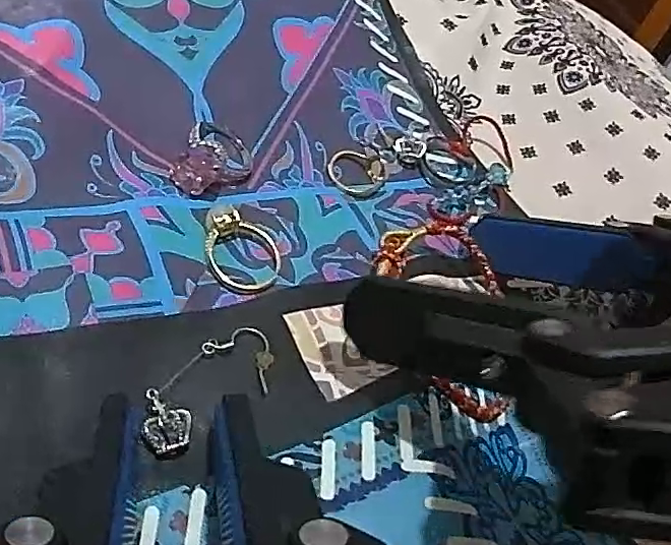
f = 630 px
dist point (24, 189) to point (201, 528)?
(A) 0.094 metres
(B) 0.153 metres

(A) 0.094 metres

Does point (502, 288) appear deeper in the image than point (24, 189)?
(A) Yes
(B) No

(A) Yes

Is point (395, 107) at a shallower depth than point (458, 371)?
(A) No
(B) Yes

(A) No

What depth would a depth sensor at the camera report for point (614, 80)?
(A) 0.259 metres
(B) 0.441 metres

(A) 0.259 metres

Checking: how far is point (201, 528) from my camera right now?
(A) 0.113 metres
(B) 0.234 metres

(A) 0.113 metres

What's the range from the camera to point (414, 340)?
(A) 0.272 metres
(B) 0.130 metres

(B) 0.130 metres

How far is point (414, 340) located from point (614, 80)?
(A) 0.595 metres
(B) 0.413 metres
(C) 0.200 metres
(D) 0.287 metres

(C) 0.200 metres

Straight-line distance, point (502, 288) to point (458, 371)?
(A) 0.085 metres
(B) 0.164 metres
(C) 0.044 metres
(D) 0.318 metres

(A) 0.085 metres

